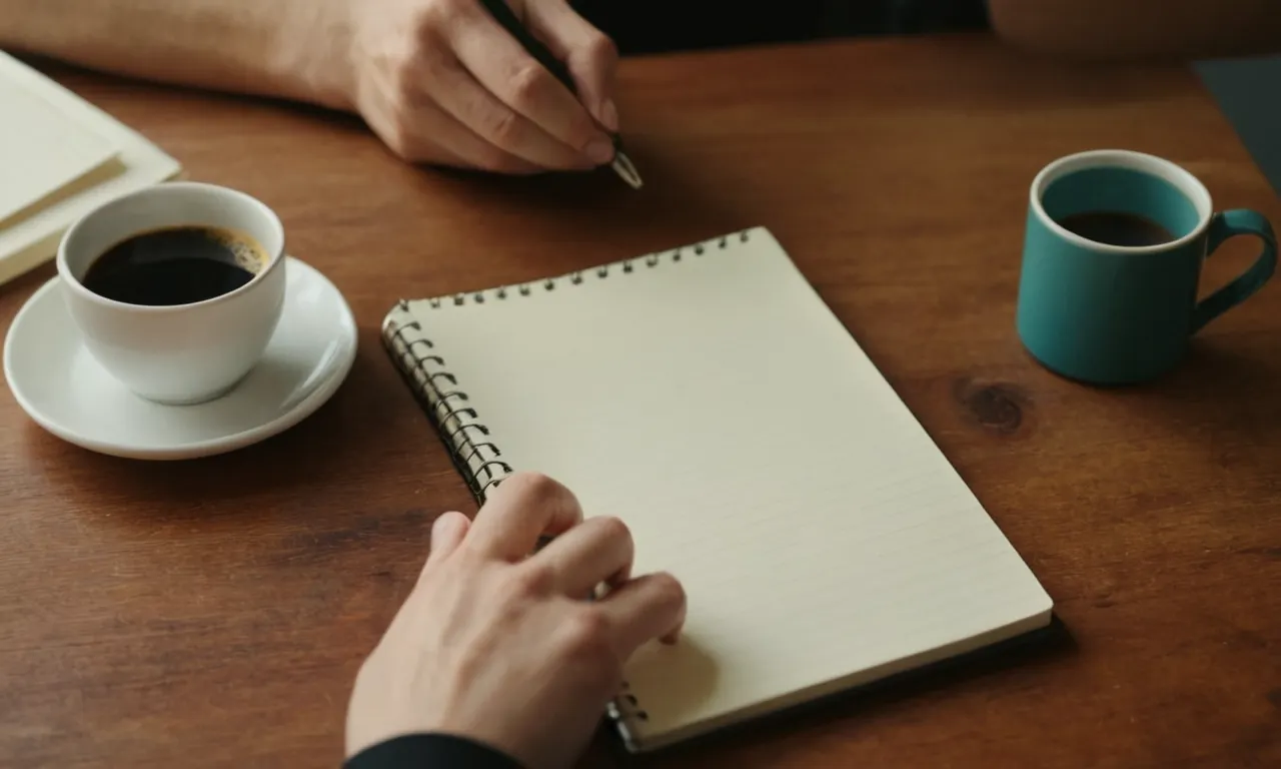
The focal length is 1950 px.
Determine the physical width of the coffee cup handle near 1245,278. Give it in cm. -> About 2.5 centimeters.
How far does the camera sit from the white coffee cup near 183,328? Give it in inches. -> About 25.4 inches.
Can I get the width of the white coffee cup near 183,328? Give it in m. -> About 0.075 meters.
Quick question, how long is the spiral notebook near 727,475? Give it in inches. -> About 8.9 inches.
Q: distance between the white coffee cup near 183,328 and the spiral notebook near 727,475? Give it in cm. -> About 18.7 centimeters.
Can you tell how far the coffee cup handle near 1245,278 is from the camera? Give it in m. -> About 0.695 meters.
